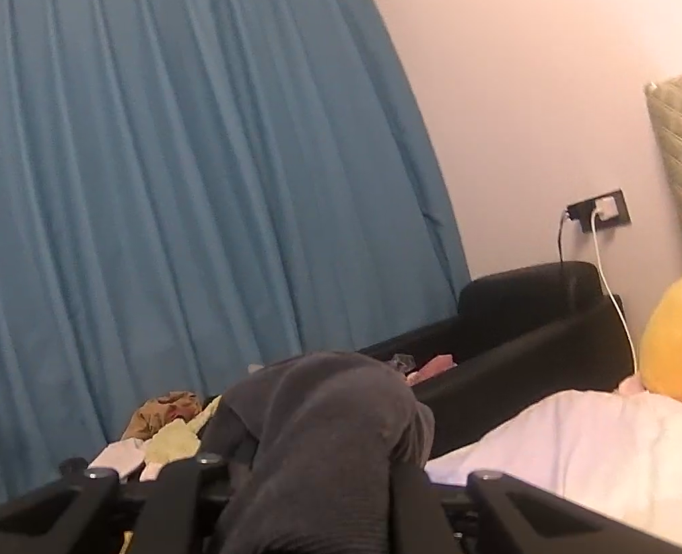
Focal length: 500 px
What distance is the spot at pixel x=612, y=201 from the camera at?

Approximately 1122 millimeters

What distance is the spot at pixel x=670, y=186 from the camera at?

Approximately 889 millimeters

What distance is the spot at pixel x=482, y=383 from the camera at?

Approximately 935 millimeters

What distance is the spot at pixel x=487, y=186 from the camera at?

Approximately 1583 millimeters

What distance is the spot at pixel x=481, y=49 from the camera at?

Approximately 1384 millimeters

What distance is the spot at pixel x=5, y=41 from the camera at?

Approximately 1280 millimeters

